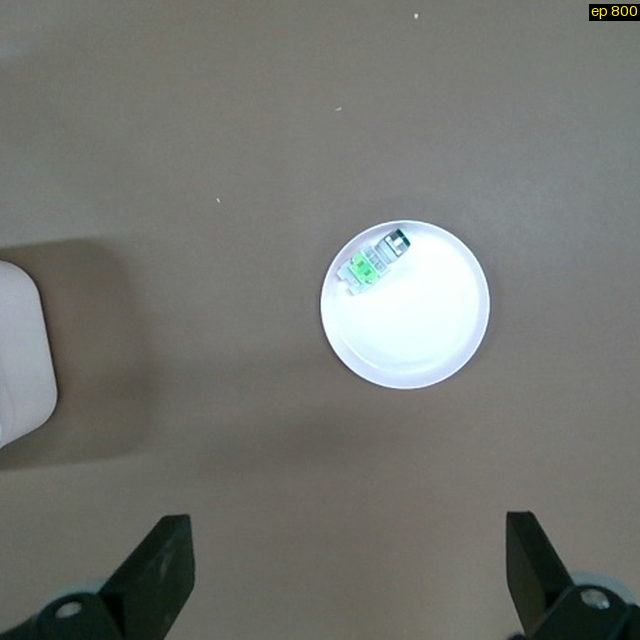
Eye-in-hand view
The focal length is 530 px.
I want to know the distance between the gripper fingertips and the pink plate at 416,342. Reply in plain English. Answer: The pink plate at 416,342 is located 44.5 centimeters from the end effector's fingertips.
